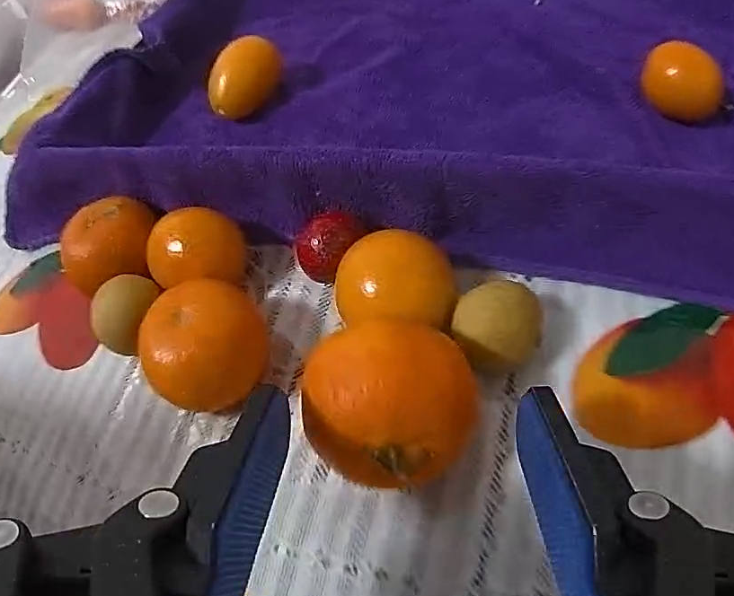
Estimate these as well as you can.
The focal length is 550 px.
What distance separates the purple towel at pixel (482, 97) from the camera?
Depth: 213 millimeters.
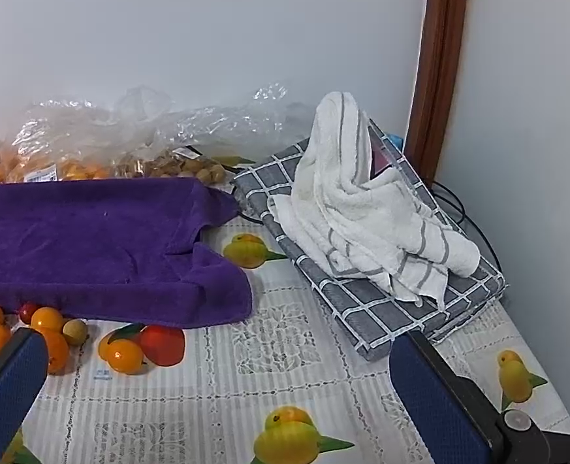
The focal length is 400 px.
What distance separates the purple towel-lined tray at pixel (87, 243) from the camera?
Depth: 443 millimeters.
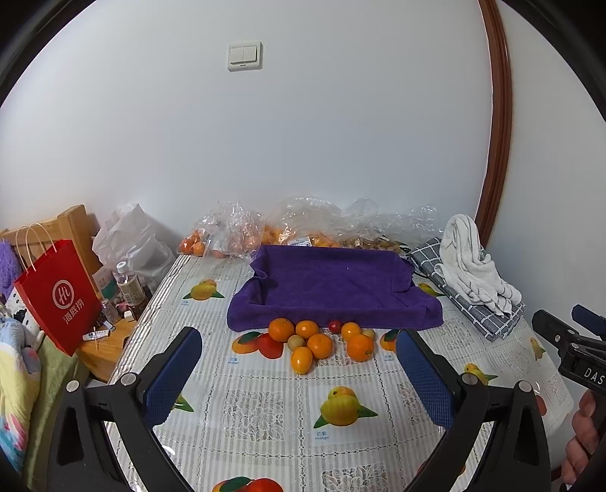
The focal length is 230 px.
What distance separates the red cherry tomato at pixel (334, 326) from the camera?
Depth: 370 millimeters.
